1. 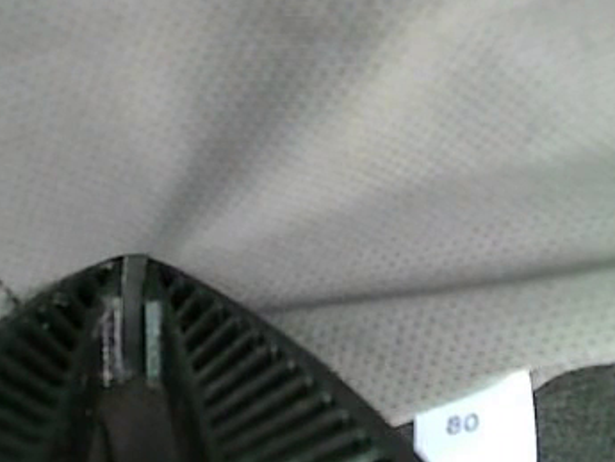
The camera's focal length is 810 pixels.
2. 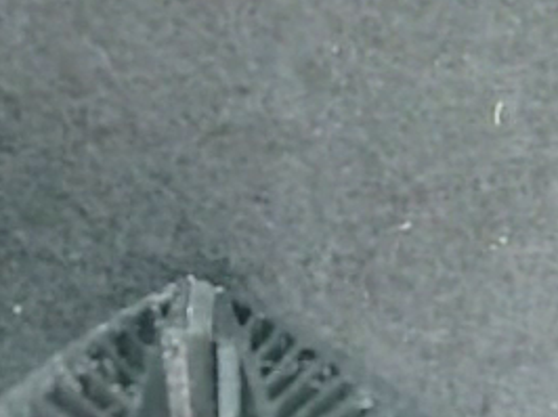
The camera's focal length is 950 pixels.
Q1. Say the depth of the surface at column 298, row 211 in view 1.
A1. 13.0 cm

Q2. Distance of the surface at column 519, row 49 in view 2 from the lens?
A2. 12.4 cm

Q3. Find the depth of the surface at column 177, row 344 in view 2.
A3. 11.6 cm

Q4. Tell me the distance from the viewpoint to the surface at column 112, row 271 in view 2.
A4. 12.5 cm

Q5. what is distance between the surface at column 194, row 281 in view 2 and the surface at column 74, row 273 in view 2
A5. 1.6 cm

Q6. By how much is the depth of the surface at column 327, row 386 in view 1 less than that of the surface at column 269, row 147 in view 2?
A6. 2.5 cm

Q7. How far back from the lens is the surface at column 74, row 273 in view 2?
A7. 12.6 cm

